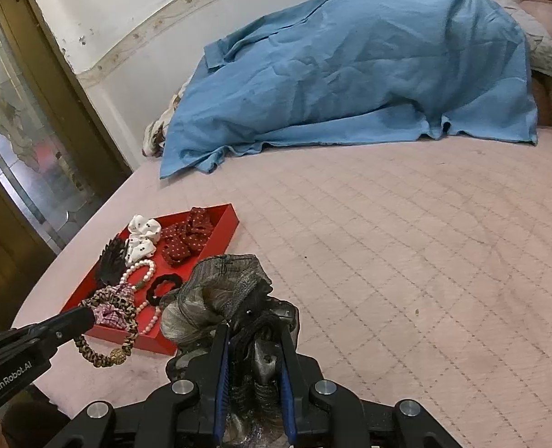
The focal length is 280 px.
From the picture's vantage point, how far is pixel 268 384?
0.09 metres

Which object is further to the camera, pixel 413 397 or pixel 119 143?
pixel 119 143

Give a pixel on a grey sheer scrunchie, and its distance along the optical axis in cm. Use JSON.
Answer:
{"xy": [218, 282], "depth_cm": 11.3}

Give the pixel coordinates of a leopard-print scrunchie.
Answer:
[108, 350]

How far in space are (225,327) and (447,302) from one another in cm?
21.4

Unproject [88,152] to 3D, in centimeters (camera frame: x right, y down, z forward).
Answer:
(-87.3, -37.5, 108.2)

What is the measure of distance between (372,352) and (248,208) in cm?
31.3

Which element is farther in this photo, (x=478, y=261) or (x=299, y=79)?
(x=299, y=79)

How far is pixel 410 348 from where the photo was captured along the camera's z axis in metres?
0.19

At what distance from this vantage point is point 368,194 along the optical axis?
0.39 meters

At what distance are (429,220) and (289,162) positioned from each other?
0.32 m

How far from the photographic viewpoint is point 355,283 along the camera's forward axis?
0.891ft

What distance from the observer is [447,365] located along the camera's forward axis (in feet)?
0.56

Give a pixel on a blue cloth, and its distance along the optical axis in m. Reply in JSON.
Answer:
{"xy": [354, 65], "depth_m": 0.498}

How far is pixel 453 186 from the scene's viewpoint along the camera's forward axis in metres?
0.34

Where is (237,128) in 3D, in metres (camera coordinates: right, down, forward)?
(-0.091, -0.242, 0.666)

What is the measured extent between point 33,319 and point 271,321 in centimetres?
65.0

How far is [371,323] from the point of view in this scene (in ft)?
0.74

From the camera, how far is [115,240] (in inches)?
16.41

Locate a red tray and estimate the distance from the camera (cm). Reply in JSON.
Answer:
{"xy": [228, 228], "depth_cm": 40.1}

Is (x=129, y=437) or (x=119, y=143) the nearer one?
(x=129, y=437)
